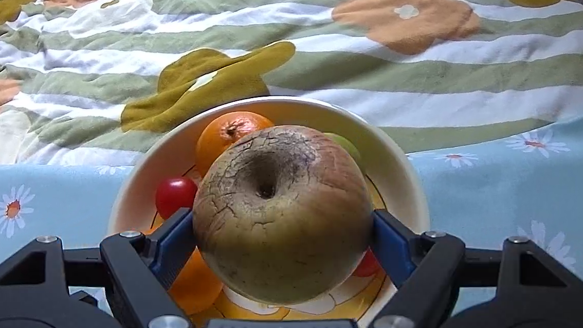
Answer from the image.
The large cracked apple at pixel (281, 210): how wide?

2.3 inches

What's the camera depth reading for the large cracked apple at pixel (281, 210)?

4.4 inches

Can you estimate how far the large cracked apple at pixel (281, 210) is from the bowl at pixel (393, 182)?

5.6 inches

